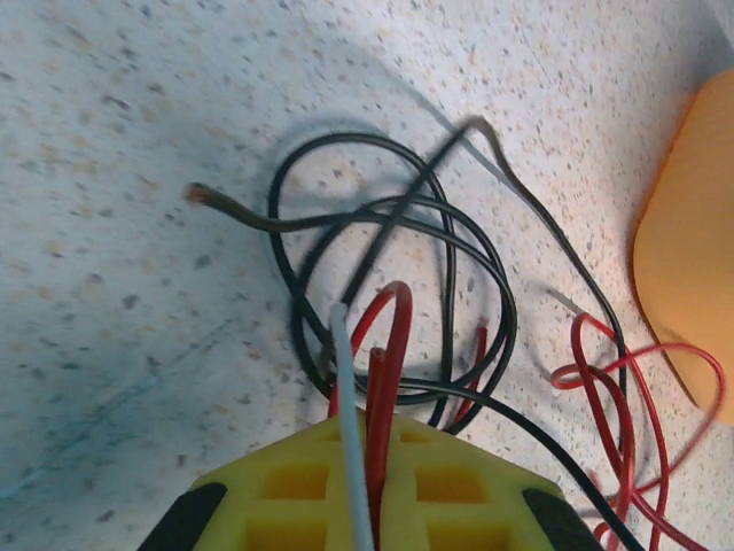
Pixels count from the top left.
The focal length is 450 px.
How far off is the spot at pixel (721, 226) from whoever took this picture (cm)? Just the number. 18.9
How far off is the spot at pixel (451, 410) from whoever took this picture (cm)? Just the number. 15.1
How far off is the spot at pixel (88, 375) from whoever took this picture (cm)? Just the number. 9.5
How far off is the spot at pixel (229, 327) from whoever took this picture (cm)? Just the number. 11.3
How far off is the spot at pixel (318, 249) from whoever took this picture (cm)? Just the number. 12.8
How far off is the spot at pixel (109, 178) from whoever took this picture (cm)? Just the number. 10.1
From the camera, how far is the spot at pixel (588, 472) (cm)? Just the number. 19.1
How far is the spot at pixel (109, 178) located from the spot at pixel (451, 410) (cm)? Just the number. 12.2
